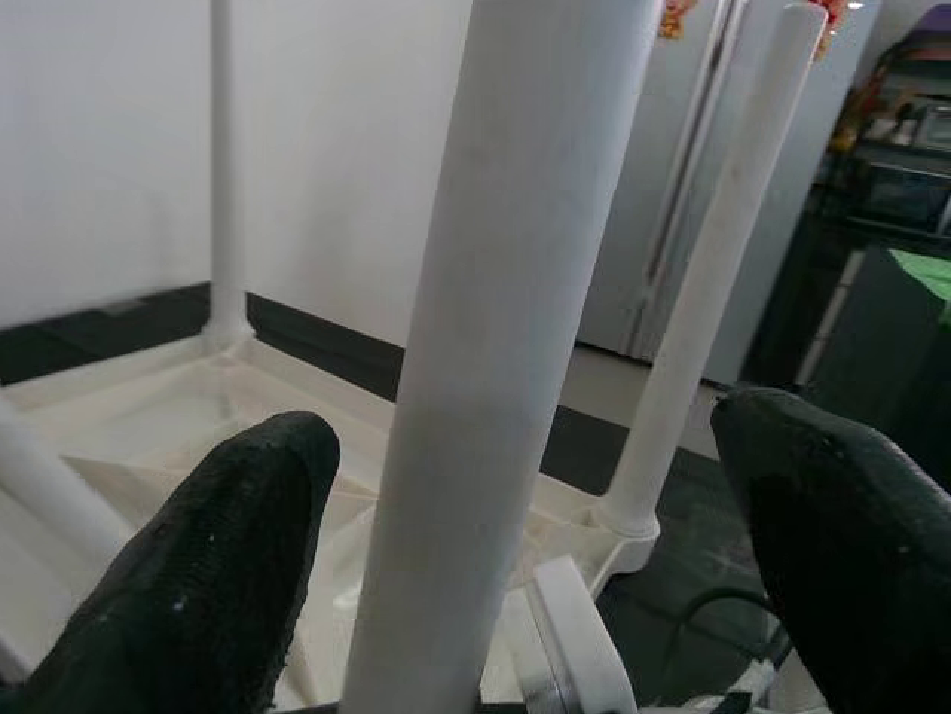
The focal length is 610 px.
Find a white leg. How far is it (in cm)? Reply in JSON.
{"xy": [553, 67], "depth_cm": 8.7}
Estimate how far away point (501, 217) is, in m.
0.093
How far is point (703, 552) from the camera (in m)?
0.481
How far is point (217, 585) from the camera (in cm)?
6.2
